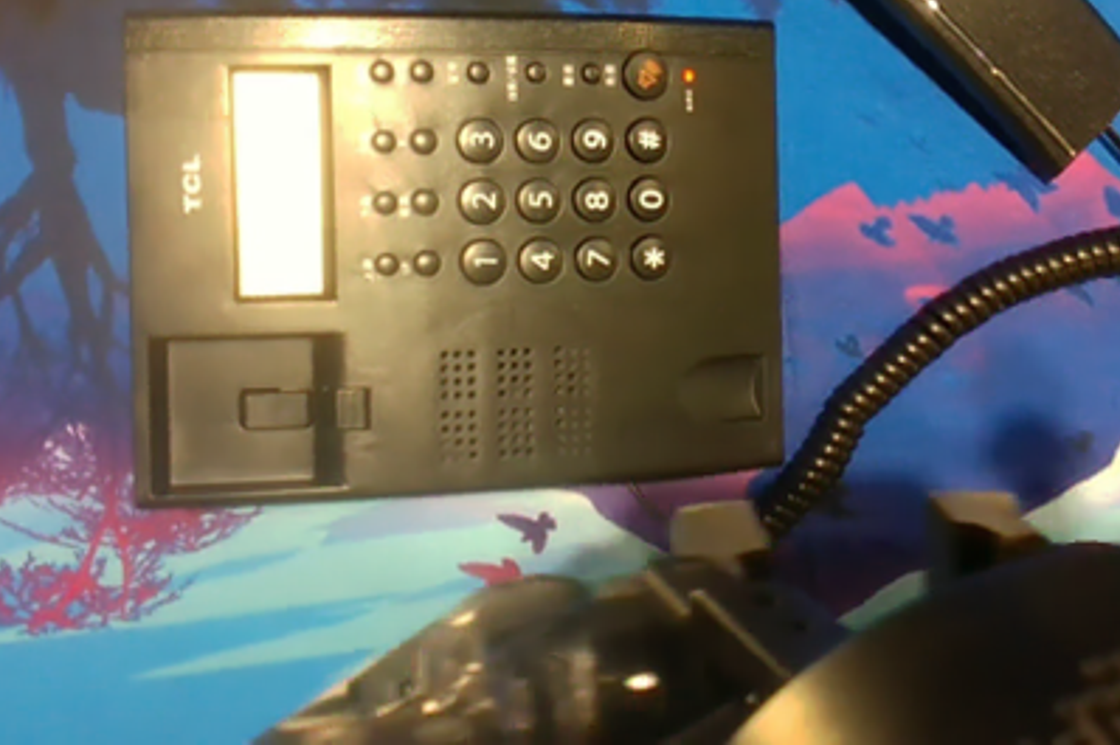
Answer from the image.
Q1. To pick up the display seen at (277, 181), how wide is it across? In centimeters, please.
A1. 2.8cm

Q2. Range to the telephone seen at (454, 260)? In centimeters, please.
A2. 38.3cm

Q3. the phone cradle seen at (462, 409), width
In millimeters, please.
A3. 197mm

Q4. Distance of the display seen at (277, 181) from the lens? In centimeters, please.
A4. 37.5cm

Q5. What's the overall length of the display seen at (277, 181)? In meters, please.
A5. 0.068m

